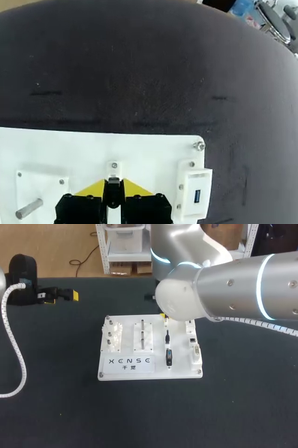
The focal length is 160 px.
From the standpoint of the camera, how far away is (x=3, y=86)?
13.6cm

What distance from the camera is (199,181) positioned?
0.130 meters

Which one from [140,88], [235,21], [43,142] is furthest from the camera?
[235,21]

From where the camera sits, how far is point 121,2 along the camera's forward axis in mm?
193

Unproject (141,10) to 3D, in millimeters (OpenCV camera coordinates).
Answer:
(-4, -145, 194)

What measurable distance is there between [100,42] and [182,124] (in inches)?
5.25

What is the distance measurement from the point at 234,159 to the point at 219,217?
7.5cm

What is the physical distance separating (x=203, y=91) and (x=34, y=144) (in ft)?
0.638

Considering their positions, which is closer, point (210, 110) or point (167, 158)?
point (167, 158)

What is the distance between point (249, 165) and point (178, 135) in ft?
0.389

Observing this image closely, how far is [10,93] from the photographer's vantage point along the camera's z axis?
13.7 cm

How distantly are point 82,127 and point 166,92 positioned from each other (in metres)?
0.094

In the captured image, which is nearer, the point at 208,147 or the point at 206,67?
the point at 208,147

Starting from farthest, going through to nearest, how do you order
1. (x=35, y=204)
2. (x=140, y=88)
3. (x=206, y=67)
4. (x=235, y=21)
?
1. (x=235, y=21)
2. (x=206, y=67)
3. (x=140, y=88)
4. (x=35, y=204)

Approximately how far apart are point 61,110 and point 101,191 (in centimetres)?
10.4

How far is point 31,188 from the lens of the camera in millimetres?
111

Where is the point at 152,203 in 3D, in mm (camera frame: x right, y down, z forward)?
(4, 50, 77)

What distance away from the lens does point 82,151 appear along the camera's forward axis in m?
0.135

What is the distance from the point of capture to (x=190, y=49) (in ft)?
0.632

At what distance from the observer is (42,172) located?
0.396 ft

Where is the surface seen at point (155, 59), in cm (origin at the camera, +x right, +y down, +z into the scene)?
(0.9, -6.1, 17.9)

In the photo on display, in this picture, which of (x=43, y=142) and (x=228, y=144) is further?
(x=228, y=144)

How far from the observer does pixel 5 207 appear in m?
0.099
